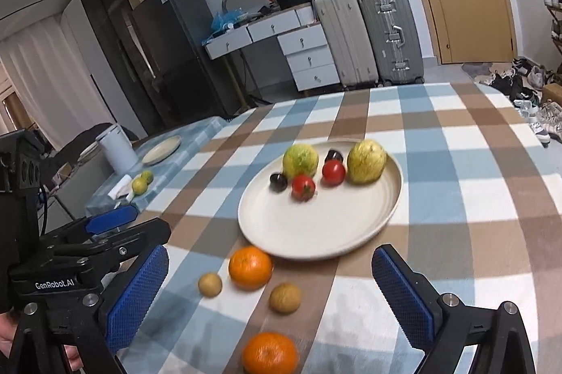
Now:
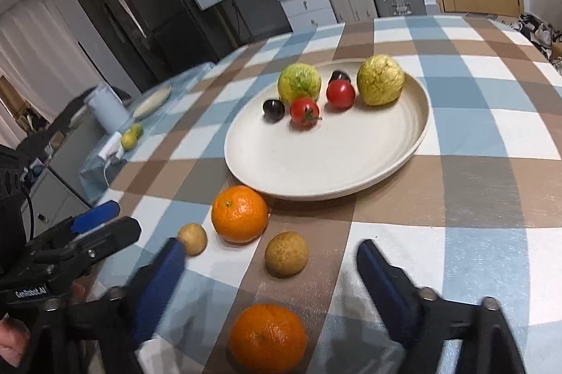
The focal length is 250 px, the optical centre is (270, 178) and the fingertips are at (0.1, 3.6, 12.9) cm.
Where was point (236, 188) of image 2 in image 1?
[249, 247]
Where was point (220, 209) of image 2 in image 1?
[236, 263]
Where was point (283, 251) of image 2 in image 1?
[283, 296]
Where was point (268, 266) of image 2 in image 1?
[271, 307]
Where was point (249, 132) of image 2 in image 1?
[258, 200]
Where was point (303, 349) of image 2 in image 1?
[295, 364]
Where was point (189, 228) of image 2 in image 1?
[208, 276]
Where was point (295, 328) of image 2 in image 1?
[290, 349]
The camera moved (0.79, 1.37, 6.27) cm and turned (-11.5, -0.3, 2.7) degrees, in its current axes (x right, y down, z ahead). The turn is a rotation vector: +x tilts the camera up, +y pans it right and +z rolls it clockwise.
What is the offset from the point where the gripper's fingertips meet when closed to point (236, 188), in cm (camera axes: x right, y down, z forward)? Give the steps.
Match in image 1: (249, 247)
Lens distortion: small
Without the rotation = (249, 247) rotated by (11.5, 0.3, -2.7) degrees = (253, 196)
Shift in x = 253 − 236 = 17 px
Pixels from centre = 253 − 270 = -17 px
Depth = (focal length × move right − pixels from centre × move ahead) / shift = (250 × 0.79 − (-17) × 6.27) / 17 = (197.5 − (-106.59)) / 17 = 304.09 / 17 = 17.9 cm
Right of the camera = (x − centre x) × depth / focal length = (236 − 270) × 17.9 / 250 = -2.4 cm
Down from the camera = (y − centre y) × depth / focal length = (188 − 178) × 17.9 / 250 = 0.7 cm
Offset = (right, down, depth) − fingertips = (-2.4, 0.7, 17.9) − (0.1, 3.6, 12.9) = (-2.5, -2.9, 5.0) cm
Would the fingertips close on that exact spot? no
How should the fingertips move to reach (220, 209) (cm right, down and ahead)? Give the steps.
Match in image 1: (236, 263)
Lens distortion: small
Without the rotation = (236, 263) rotated by (11.5, 0.3, -2.7) degrees = (242, 211)
Shift in x = 242 − 220 = 22 px
Pixels from centre = 242 − 270 = -28 px
Depth = (focal length × move right − pixels from centre × move ahead) / shift = (250 × 0.79 − (-28) × 6.27) / 22 = (197.5 − (-175.56)) / 22 = 373.06 / 22 = 17.0 cm
Right of the camera = (x − centre x) × depth / focal length = (220 − 270) × 17.0 / 250 = -3.4 cm
Down from the camera = (y − centre y) × depth / focal length = (209 − 178) × 17.0 / 250 = 2.1 cm
Offset = (right, down, depth) − fingertips = (-3.4, 2.1, 17.0) − (0.1, 3.6, 12.9) = (-3.5, -1.5, 4.1) cm
Would the fingertips close on that exact spot? no
